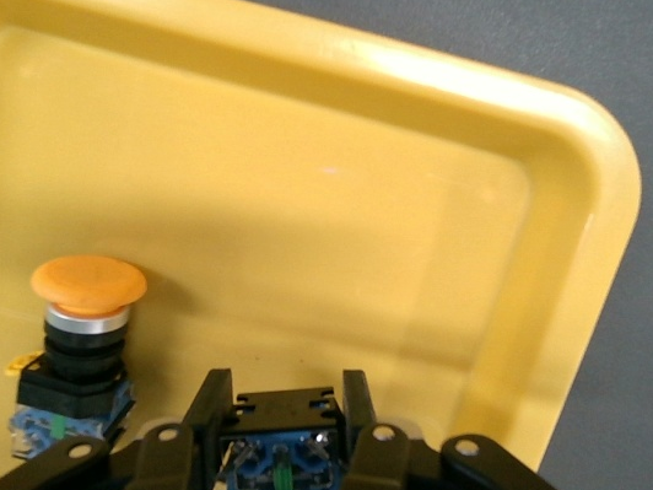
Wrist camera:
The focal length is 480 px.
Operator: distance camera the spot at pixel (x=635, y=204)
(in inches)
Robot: approx. 6.2 inches
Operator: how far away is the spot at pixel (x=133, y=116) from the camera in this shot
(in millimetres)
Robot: approx. 179 millimetres
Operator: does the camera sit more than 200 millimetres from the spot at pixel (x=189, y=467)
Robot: no
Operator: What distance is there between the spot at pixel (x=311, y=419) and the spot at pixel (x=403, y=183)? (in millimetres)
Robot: approx. 94 millimetres
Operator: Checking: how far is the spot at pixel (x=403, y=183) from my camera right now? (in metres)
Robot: approx. 0.183 metres
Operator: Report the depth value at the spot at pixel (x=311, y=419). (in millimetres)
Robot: approx. 132 millimetres
